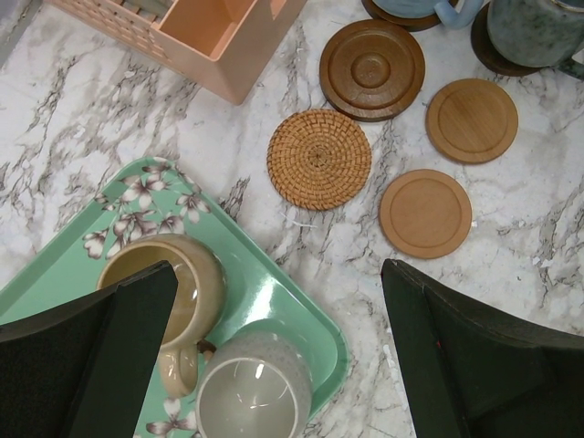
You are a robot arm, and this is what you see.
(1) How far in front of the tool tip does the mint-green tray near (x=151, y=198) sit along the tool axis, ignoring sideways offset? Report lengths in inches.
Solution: Roughly 7.2in ahead of the tips.
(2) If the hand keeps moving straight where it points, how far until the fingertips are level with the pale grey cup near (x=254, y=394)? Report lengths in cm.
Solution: 1.2cm from the fingertips.
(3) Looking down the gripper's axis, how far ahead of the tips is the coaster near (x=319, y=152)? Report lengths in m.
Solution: About 0.210m along the axis.
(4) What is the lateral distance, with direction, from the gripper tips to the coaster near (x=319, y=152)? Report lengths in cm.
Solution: Just about 3.4cm to the right.
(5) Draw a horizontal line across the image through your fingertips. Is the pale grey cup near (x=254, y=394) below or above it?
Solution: The pale grey cup near (x=254, y=394) appears below the fingertips in the image.
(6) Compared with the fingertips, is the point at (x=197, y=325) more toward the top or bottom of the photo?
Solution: The point at (x=197, y=325) is closer to the bottom edge than the fingertips.
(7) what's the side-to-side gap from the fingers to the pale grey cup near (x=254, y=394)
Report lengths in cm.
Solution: Roughly 3.2cm to the left for the pale grey cup near (x=254, y=394).
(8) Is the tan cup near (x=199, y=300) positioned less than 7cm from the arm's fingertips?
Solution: no
